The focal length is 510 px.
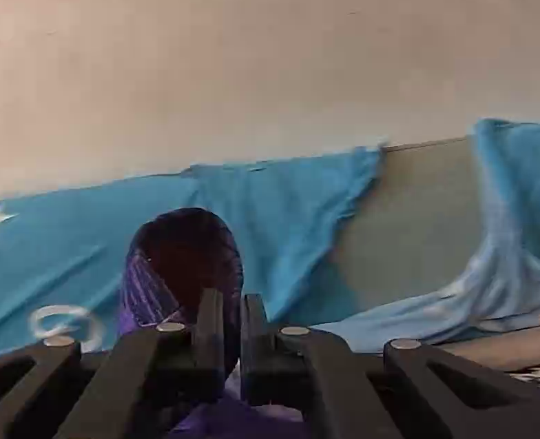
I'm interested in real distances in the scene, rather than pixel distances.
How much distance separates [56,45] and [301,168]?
28.1 cm

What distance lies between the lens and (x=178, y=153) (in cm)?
49.7

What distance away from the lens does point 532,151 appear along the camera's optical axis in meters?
0.391

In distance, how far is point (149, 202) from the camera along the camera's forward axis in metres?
0.434

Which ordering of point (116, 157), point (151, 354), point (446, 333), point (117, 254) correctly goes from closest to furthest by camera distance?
1. point (151, 354)
2. point (446, 333)
3. point (117, 254)
4. point (116, 157)

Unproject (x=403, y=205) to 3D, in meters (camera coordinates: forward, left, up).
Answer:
(0.403, -0.108, 0.010)

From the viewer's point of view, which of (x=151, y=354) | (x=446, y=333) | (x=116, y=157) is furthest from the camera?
(x=116, y=157)

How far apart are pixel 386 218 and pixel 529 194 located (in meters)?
0.125

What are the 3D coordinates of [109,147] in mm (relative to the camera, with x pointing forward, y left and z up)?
(500, 162, 72)

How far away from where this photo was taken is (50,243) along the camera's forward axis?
440 mm

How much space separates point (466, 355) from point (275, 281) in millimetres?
165

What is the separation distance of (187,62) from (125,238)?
178 millimetres

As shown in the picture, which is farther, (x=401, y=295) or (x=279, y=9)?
(x=279, y=9)

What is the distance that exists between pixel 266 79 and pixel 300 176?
111 millimetres

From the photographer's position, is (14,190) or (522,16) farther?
(14,190)

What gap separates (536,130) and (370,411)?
1.339 ft

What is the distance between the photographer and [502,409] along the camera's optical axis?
6.6 cm

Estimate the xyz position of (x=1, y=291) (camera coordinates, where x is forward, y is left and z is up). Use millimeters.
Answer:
(447, 259, -73)

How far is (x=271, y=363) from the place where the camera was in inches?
3.69

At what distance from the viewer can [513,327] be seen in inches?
14.99

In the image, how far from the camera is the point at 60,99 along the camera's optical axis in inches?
19.22

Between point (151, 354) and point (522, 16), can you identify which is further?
point (522, 16)

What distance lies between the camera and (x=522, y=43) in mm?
440
